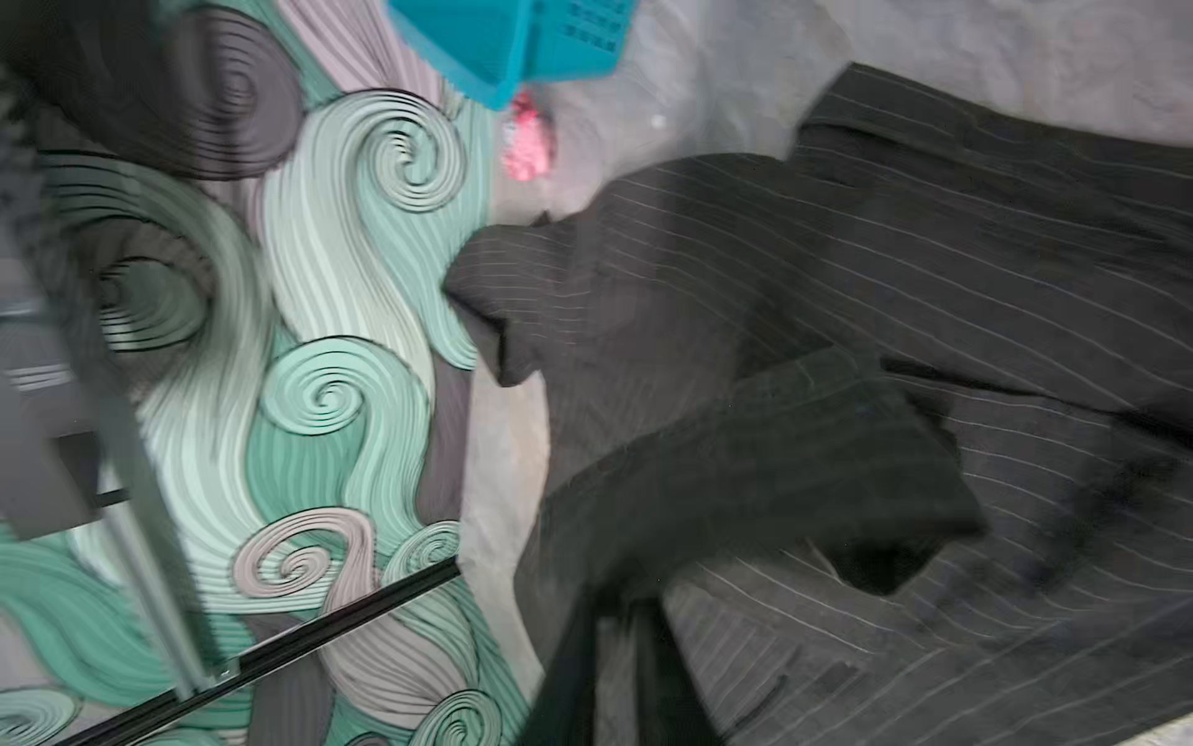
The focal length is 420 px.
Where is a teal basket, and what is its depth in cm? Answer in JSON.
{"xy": [532, 42], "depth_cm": 24.7}
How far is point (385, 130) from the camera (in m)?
0.440
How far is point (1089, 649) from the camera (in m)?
0.171
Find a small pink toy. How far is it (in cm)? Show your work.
Position in the image: (528, 153)
Opposite edges: (503, 133), (552, 137)
Size in the image = sqrt((552 - 503)^2 + (137 - 133)^2) = 49 px
Physical size ≈ 4.4 cm
Distance = focal length * physical size / size in the image = 420 * 4.4 / 49 = 37.7 cm
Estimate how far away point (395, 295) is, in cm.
53.5
